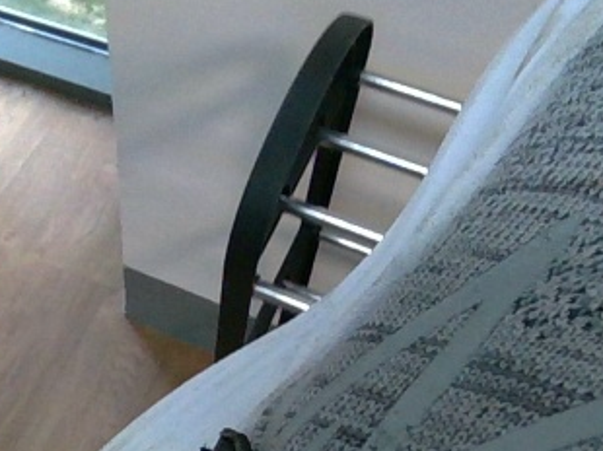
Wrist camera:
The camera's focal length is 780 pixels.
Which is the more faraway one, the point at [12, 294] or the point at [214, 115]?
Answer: the point at [12, 294]
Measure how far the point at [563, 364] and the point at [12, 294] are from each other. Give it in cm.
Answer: about 102.1 cm
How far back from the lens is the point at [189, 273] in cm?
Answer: about 77.7 cm
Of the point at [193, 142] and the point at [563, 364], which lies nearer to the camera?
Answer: the point at [563, 364]
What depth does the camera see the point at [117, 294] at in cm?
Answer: about 103.1 cm
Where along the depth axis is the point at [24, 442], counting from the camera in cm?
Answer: about 87.4 cm
